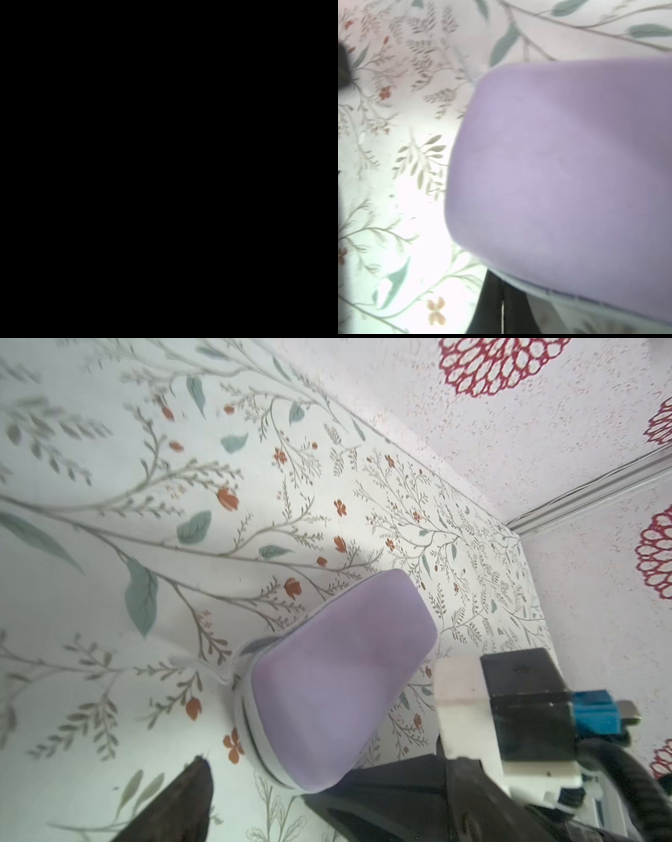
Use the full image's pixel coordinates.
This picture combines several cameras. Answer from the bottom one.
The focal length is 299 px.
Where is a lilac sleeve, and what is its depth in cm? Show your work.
Pixel: (339, 680)
Opposite edges: (302, 620), (369, 738)
Apparent size = sqrt((369 - 302)^2 + (738 - 620)^2) = 136 px
Actual size ≈ 7.1 cm
Depth = focal length * actual size / apparent size = 299 * 7.1 / 136 = 15.6 cm
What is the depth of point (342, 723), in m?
0.15
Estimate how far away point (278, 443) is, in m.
0.24
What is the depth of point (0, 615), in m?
0.12
